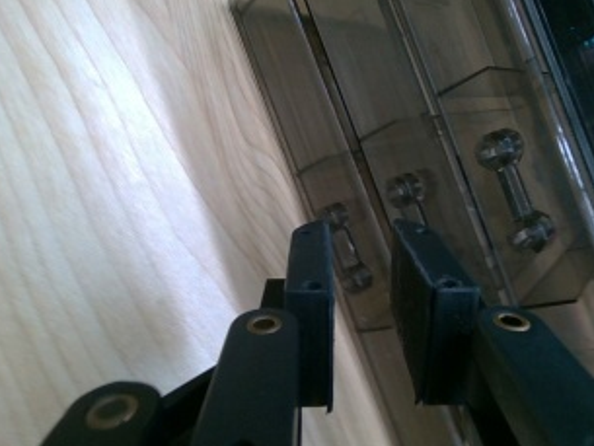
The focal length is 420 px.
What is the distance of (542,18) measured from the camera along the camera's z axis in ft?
0.358

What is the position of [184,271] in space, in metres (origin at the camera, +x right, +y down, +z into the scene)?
(-0.037, 0.016, 0.142)

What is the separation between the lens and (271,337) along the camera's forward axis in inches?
2.57

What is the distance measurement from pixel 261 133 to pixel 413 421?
13.3cm

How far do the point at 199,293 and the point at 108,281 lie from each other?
29 millimetres

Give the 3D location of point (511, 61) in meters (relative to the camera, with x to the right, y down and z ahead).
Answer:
(0.060, -0.045, 0.114)

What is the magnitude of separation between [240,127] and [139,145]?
0.043m

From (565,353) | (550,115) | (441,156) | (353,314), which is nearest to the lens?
(565,353)

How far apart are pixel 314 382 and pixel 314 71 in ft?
0.396

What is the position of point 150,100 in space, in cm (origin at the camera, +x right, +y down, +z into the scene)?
(-5.1, -4.3, 15.1)

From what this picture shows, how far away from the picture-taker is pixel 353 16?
0.145m

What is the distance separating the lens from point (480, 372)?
0.226 feet

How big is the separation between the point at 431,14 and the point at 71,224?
12.4 cm

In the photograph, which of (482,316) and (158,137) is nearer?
(482,316)

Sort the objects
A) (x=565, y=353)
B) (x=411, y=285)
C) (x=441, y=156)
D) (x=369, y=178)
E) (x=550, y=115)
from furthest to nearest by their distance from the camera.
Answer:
(x=369, y=178) > (x=441, y=156) > (x=550, y=115) > (x=411, y=285) > (x=565, y=353)

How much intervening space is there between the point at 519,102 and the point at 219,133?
0.344 ft

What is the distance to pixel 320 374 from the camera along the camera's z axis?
76 millimetres

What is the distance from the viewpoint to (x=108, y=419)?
2.13 inches

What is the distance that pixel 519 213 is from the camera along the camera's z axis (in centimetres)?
11.3

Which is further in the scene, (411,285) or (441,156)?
(441,156)

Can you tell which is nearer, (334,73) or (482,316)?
(482,316)

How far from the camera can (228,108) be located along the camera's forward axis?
17.1cm

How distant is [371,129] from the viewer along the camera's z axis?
0.149 m
